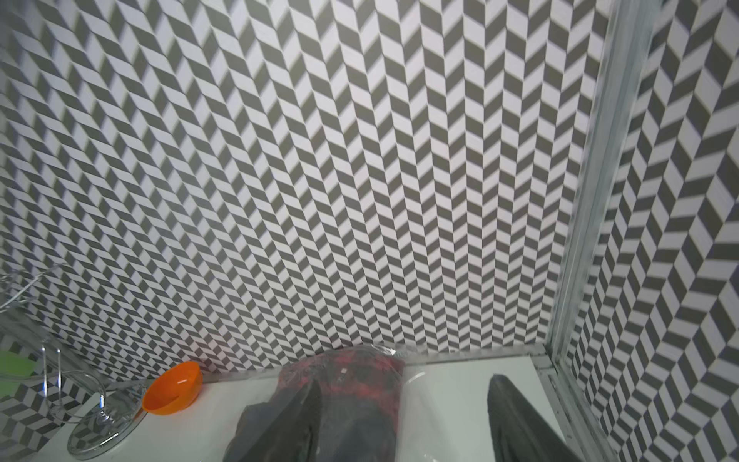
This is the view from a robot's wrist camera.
How far does the surface at (x=587, y=434) lie from the point of view of this shot? Give it in inches.
Answer: 17.2 inches
How far apart, point to point, are the surface at (x=275, y=21) and the surface at (x=330, y=80)? Give it in inches.
Answer: 3.2 inches
Looking at this photo, what's the depth of the surface at (x=624, y=272)? Give it in inches.
Answer: 13.8 inches
Guess how far the surface at (x=275, y=21) is from the lens. Give it in inches.
Answer: 11.8 inches
What's the difference between how far the surface at (x=174, y=330) is and how far the surface at (x=214, y=258) is from the camera? Give it in inches.
Answer: 4.3 inches
Which is nearer to us in this shot, the surface at (x=565, y=352) or the surface at (x=330, y=80)?
Answer: the surface at (x=330, y=80)
How far is it from the surface at (x=214, y=258) over to the surface at (x=624, y=272)? Give it in inches.
Answer: 25.8 inches
Work out how far the surface at (x=587, y=434) is from the surface at (x=174, y=330). Give it in inches.
Answer: 33.3 inches
